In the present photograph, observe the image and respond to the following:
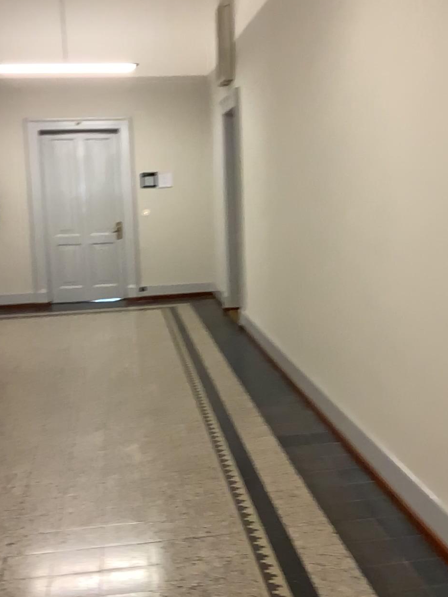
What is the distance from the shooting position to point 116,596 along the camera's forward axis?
2.92m

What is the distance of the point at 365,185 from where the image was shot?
13.1ft

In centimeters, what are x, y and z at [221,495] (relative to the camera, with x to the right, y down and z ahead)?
(-1, 96, 380)

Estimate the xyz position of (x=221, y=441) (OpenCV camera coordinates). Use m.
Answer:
(-0.02, 0.83, 4.55)

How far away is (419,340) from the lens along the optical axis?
3.35 m

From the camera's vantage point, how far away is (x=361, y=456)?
4.15 meters

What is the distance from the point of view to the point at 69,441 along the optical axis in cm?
462

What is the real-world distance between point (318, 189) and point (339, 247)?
0.61 meters

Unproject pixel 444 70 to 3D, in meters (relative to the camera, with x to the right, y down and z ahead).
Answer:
(0.85, -0.88, 2.90)

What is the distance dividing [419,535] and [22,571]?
162 centimetres

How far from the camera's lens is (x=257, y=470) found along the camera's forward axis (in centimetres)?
408

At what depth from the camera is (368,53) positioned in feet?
12.4

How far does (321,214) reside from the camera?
4.88 metres

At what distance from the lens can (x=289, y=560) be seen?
10.3ft
